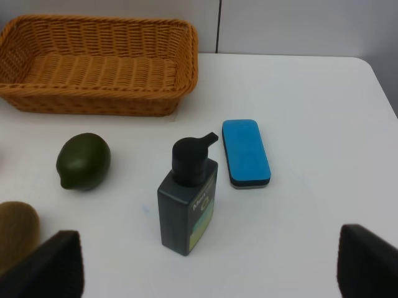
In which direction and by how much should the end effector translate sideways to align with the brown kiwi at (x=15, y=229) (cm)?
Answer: 18.0 centimetres left.
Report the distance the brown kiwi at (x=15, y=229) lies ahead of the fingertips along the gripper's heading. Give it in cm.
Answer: 20.9 centimetres.
